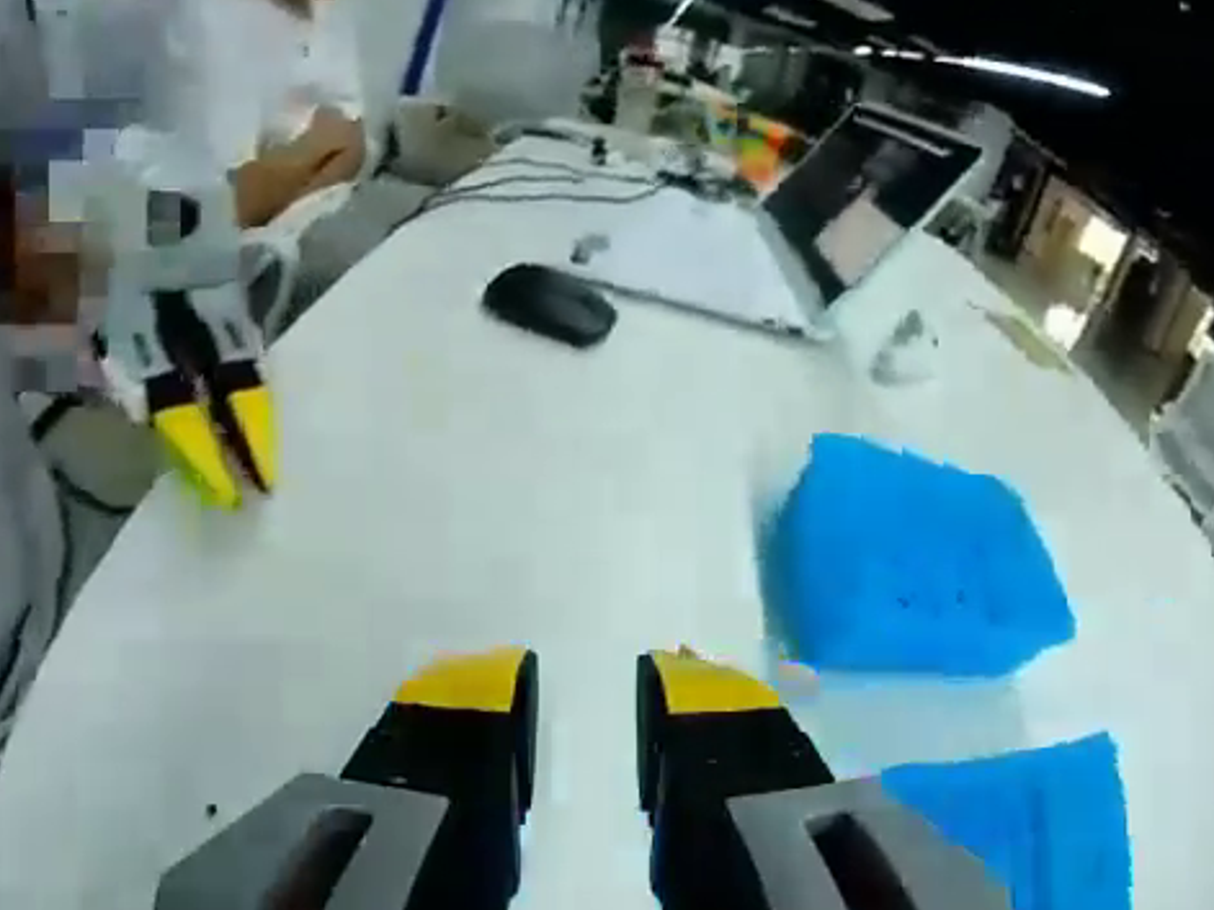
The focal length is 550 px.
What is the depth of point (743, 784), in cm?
6.1
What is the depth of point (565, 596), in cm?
22.4
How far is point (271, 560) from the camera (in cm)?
20.1
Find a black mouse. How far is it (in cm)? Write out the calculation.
Pixel: (552, 302)
Opposite edges: (490, 283), (613, 324)
Size in the image = sqrt((613 - 490)^2 + (324 - 283)^2) = 130 px
Actual size ≈ 9.5 cm
Distance = focal length * actual size / size in the image = 550 * 9.5 / 130 = 40.2 cm
